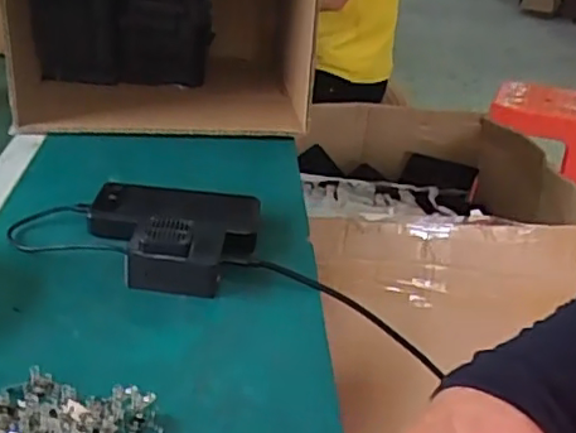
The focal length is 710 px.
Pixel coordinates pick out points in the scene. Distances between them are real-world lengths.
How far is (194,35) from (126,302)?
515 millimetres

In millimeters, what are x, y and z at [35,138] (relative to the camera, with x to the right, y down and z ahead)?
(-292, -91, 802)

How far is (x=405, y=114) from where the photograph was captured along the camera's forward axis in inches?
55.93

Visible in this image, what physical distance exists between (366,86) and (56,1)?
3.066 ft

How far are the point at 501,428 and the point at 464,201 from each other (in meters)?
1.235

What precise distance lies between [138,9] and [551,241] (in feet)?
2.083

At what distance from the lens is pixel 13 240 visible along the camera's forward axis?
0.611 m

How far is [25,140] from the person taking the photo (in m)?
0.791

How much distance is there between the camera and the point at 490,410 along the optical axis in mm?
291

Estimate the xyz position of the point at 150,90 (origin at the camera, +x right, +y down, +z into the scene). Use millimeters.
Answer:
(-191, -175, 979)

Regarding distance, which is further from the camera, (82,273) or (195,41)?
(195,41)

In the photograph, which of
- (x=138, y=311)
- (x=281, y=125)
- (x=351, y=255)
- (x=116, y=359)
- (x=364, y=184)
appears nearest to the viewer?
(x=116, y=359)

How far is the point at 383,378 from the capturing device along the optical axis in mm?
1190

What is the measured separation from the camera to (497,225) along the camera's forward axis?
995mm

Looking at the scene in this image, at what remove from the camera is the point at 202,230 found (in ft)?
2.038

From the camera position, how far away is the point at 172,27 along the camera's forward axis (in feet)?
3.113

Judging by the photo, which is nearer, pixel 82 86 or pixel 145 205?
pixel 145 205

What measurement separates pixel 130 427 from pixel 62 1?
62.7 centimetres

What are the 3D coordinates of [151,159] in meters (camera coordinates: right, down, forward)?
(-0.159, -0.066, 0.821)

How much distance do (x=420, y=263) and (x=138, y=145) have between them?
42.2 centimetres

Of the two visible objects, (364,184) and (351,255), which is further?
(364,184)

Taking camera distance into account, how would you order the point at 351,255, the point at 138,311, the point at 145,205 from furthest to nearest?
the point at 351,255 → the point at 145,205 → the point at 138,311

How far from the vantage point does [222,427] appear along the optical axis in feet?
1.488
